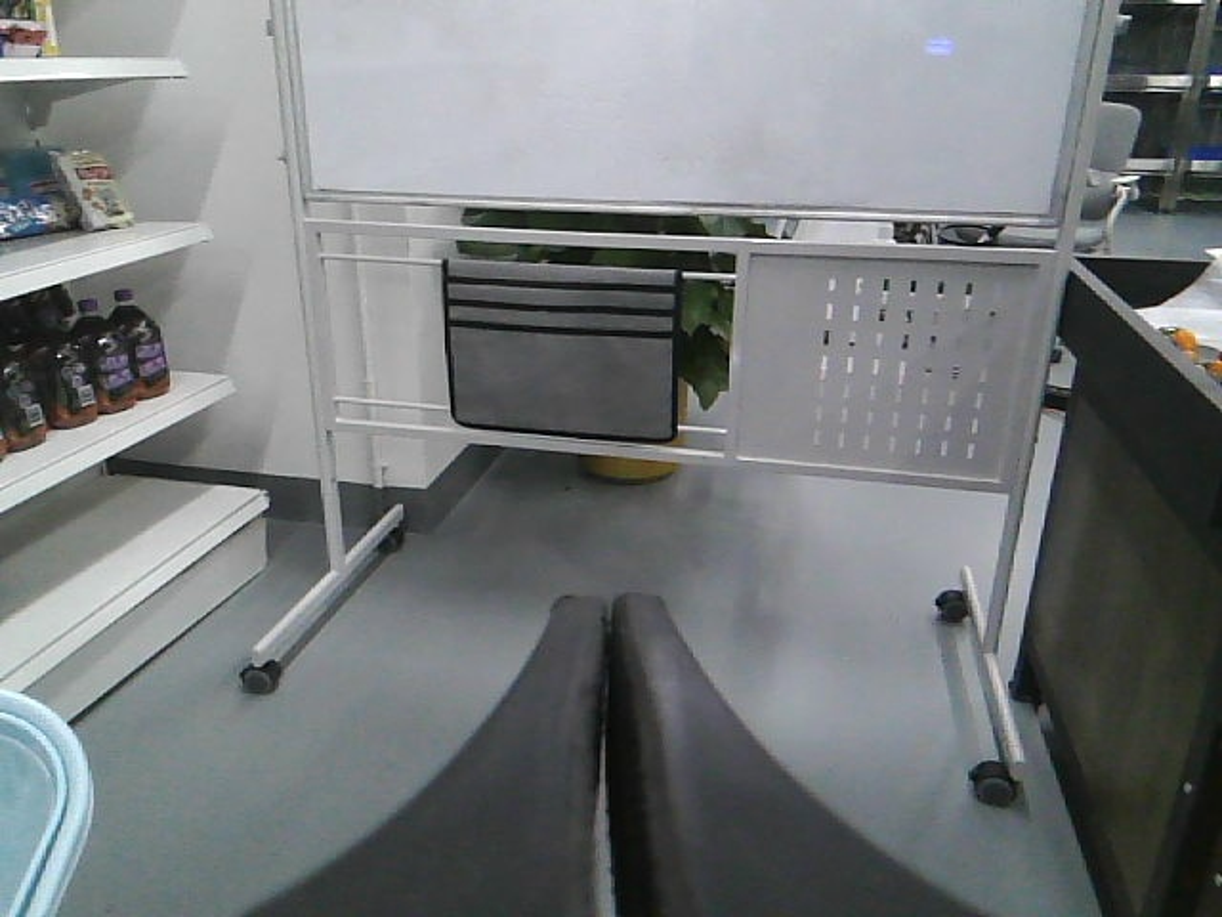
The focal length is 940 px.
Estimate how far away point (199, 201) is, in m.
1.991
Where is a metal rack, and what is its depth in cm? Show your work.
Location: (888, 362)
Edge pixels: (310, 351), (1029, 459)
Size in the image = √((1029 - 310)² + (459 - 351)²) = 727 px
Real size ≈ 120.2 cm
Distance from the camera = focal length · real size / size in the image = 940 · 120.2 / 727 = 155.4 cm
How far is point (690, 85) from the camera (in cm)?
137.3
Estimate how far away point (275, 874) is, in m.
1.199
